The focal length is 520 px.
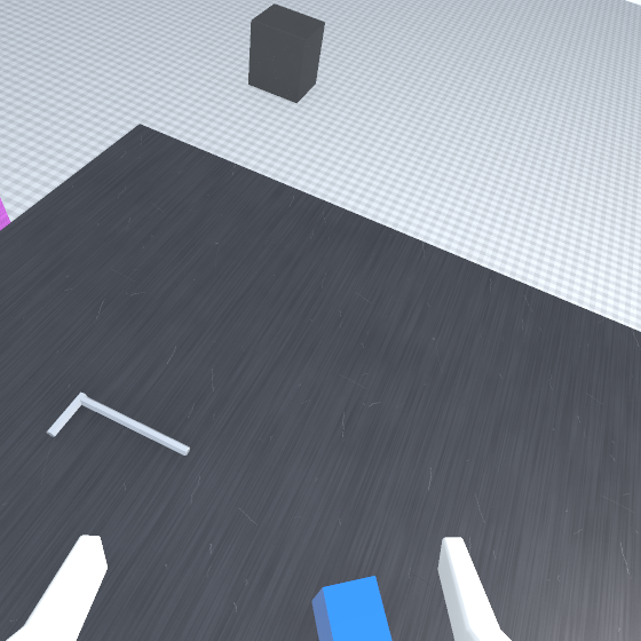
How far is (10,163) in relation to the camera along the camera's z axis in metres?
1.714

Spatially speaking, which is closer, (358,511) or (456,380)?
(358,511)

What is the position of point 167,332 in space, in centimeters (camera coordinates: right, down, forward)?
(-8.8, 0.7, 30.1)

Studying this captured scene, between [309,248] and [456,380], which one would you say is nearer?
[456,380]

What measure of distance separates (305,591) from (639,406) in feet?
0.760

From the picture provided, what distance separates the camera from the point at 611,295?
1775 mm

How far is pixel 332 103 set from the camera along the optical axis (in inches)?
87.88

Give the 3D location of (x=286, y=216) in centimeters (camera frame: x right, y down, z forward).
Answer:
(-2.4, -7.4, 37.5)

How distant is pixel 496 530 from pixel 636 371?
158 mm

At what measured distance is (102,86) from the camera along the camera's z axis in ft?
6.724

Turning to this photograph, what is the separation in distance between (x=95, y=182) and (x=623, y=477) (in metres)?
0.382

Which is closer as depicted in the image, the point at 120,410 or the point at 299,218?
the point at 120,410

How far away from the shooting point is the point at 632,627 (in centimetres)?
24.3

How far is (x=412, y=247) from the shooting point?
375mm

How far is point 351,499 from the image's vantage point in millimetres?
259

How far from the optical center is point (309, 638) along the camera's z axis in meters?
0.220

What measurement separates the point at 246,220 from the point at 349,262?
0.079 meters

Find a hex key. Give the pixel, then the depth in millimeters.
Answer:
(118, 419), 261 millimeters
